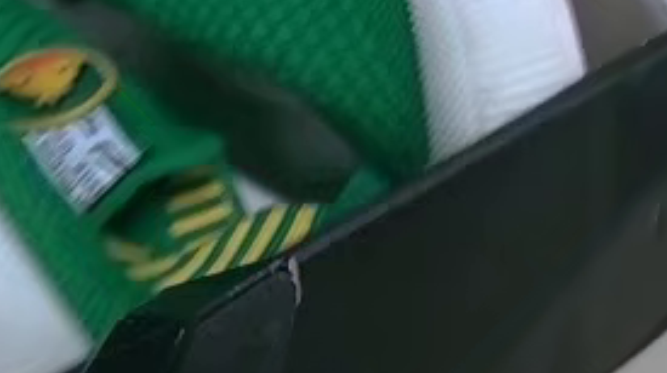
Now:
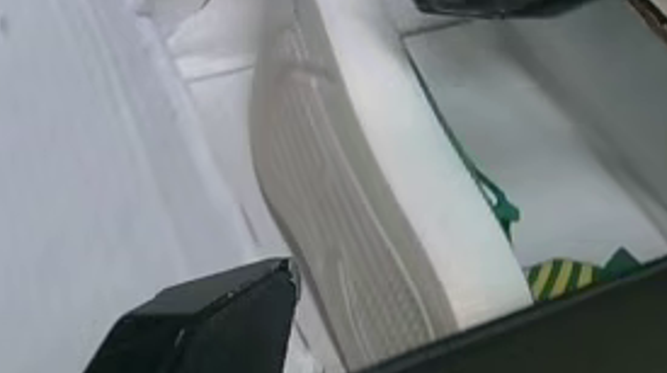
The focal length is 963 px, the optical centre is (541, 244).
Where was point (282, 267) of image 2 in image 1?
on the gripper
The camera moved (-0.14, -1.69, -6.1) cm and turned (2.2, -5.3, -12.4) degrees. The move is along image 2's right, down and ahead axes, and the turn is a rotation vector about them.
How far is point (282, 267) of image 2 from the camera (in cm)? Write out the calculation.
Match in image 1: it moves with the camera, so can't triangulate
Depth by eye ~ 10.3 cm
